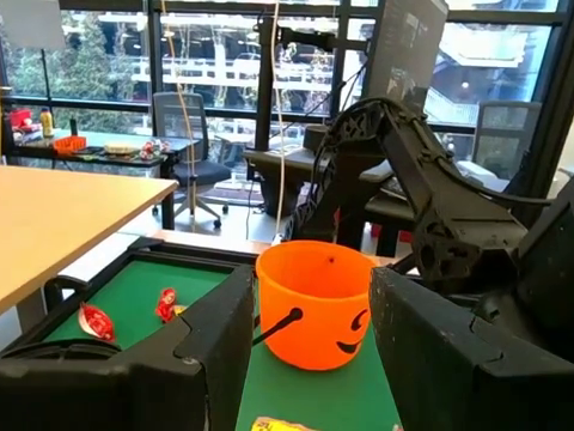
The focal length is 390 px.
Depth comparison between the orange pumpkin bucket @ (315,316) and point (129,24): which is farther? -> point (129,24)
How far back from point (168,269) is point (356,225) along the optical axis? -> roughly 356 millimeters
how far away is point (531,285) from the camera in this shot -> roughly 227 millimeters
From the camera's point of view, which is nearer: point (129,71) or point (153,189)? -> point (153,189)
what is distance of point (126,198) to the camera -> roughly 1098 millimeters
Please determine how far apart the orange pumpkin bucket @ (315,316) and point (356,225) are. -> roughly 670 millimeters
